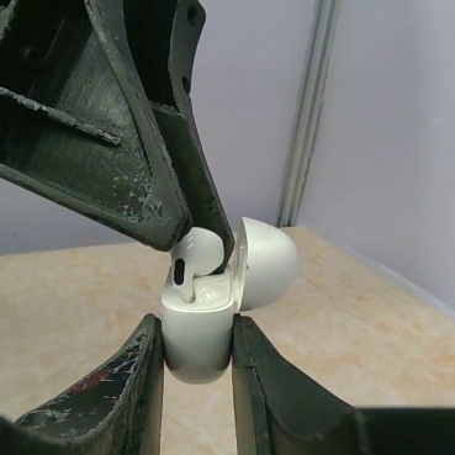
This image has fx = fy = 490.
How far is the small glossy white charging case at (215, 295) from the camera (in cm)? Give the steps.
Real span ≈ 4.7 cm
Endpoints: (165, 359), (271, 226)
Span in the image = sqrt((271 - 165)^2 + (359 - 226)^2) = 170 px
Depth = focal length * real span / span in the image = 490 * 4.7 / 170 = 13.5 cm
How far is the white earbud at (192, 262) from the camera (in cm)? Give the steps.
Real span ≈ 1.9 cm
Endpoints: (175, 285), (214, 233)
Span in the image = sqrt((214 - 175)^2 + (285 - 233)^2) = 65 px
Depth = focal length * real span / span in the image = 490 * 1.9 / 65 = 14.3 cm
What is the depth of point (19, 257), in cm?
68.7
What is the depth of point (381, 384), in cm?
52.9
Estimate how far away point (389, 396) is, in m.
0.513
